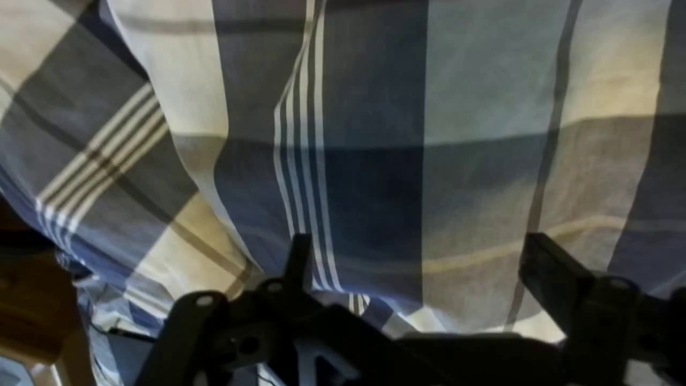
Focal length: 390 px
[request] Which one is farther, camera-wise: the point at x=61, y=299 or the point at x=595, y=335?
(A) the point at x=61, y=299 (B) the point at x=595, y=335
[reply] A
[request] distance from camera to the point at x=20, y=294?
(A) 4.5 feet (B) 10.0 feet (C) 2.1 feet (D) 21.9 feet
[reply] A
[request] What's the distance to the point at x=1, y=271 from the camera position?
(A) 9.3 feet (B) 1.2 feet (C) 4.7 feet (D) 2.4 feet
[reply] C
[request] What depth would a depth sensor at the camera report for the point at x=118, y=341?
(A) 6.3 feet (B) 13.3 feet (C) 3.0 feet
[reply] C
[request] Find the distance between the point at x=71, y=301 and the camera.
(A) 2.6 feet (B) 1.5 feet (C) 4.7 feet (D) 0.8 feet
[reply] C
[request] Camera-to-point at x=417, y=351 range?
(A) 0.4 feet (B) 0.2 feet (C) 0.1 feet (D) 0.3 feet
[reply] D
[request] What's the 3D distance the point at x=20, y=294 to the point at x=71, y=301?
(A) 1.0 feet (B) 0.5 feet (C) 1.9 feet (D) 0.3 feet
[reply] B
